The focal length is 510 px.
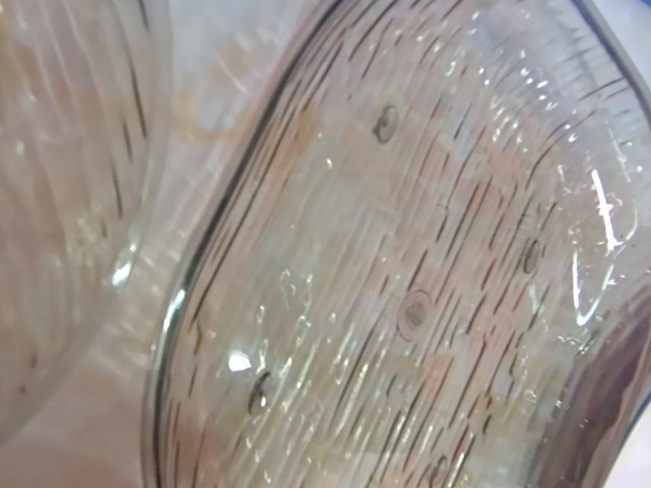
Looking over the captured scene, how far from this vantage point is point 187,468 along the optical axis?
102mm

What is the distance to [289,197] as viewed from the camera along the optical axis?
10.8 cm

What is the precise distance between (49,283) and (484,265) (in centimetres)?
11.4

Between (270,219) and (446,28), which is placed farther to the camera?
(446,28)

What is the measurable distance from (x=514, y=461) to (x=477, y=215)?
0.078 metres

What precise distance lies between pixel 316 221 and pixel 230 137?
2.7 centimetres

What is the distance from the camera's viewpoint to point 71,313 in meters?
0.083

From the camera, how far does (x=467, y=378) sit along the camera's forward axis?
153 millimetres

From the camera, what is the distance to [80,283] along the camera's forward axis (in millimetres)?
83

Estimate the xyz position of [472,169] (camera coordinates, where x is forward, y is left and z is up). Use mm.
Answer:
(142, -36, 18)

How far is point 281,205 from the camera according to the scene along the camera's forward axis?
10.7 cm

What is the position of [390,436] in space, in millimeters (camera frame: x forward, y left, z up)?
(138, -15, -47)

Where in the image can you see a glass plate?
(408, 283)

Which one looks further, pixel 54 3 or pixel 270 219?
pixel 270 219

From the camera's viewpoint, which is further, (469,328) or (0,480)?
(469,328)

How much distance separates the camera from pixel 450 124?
13.4cm

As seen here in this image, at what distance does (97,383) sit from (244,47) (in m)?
0.066

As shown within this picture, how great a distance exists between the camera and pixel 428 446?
14.8 centimetres
